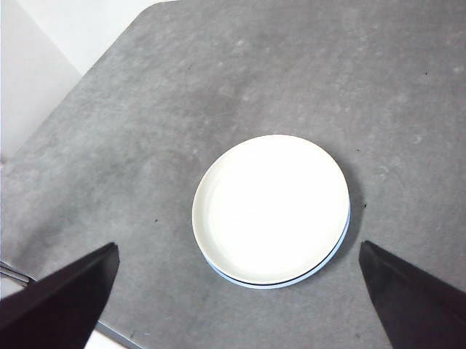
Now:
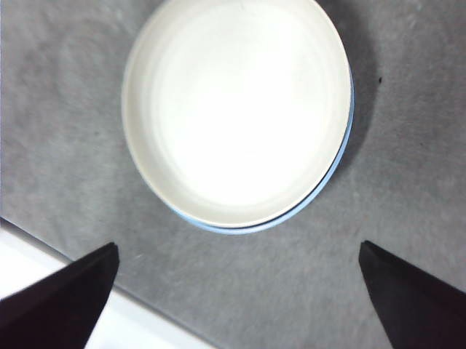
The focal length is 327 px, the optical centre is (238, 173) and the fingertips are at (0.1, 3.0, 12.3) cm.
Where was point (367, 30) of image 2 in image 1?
[357, 179]
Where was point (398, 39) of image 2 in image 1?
[375, 185]
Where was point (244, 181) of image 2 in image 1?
[268, 257]
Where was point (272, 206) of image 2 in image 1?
[289, 274]
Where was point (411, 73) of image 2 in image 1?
[383, 203]
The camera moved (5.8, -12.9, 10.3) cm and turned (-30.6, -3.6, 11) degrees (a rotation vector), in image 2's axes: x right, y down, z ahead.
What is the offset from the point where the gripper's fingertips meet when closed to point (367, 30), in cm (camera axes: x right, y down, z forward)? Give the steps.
In image 1: (357, 179)
Lens distortion: small
With the camera's turn undone = (357, 179) rotated by (30.6, 3.6, -11) degrees = (384, -46)
Shift in y = -46 − 30 = -76 px
Pixels from centre = -46 − 173 = -219 px
Depth = (focal length × move down − pixels from centre × move ahead) / shift = (327 × (-12.9) − (-219) × 10.3) / (-76) = (-4218.3 − (-2255.7)) / (-76) = -1962.6 / (-76) = 25.8 cm
Right of the camera ≈ 10.0 cm
Down from the camera ≈ -11.2 cm
From the fingertips = (right, down, depth) − fingertips = (10.0, -11.2, 25.8) − (0.1, 3.0, 12.3) = (9.9, -14.2, 13.5) cm
Between the fingers? no
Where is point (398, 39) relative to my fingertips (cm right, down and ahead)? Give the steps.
In image 1: (375, 185)
Lens distortion: small
With the camera's turn undone = (375, 185) rotated by (30.6, 3.6, -11) degrees = (406, -43)
Shift in y = -43 − 39 = -82 px
Pixels from centre = -43 − 173 = -216 px
Depth = (focal length × move down − pixels from centre × move ahead) / shift = (327 × (-12.9) − (-216) × 10.3) / (-82) = (-4218.3 − (-2224.8)) / (-82) = -1993.5 / (-82) = 24.3 cm
Right of the camera ≈ 11.8 cm
Down from the camera ≈ -9.9 cm
From the fingertips = (right, down, depth) − fingertips = (11.8, -9.9, 24.3) − (0.1, 3.0, 12.3) = (11.7, -12.9, 12.0) cm
Between the fingers? no
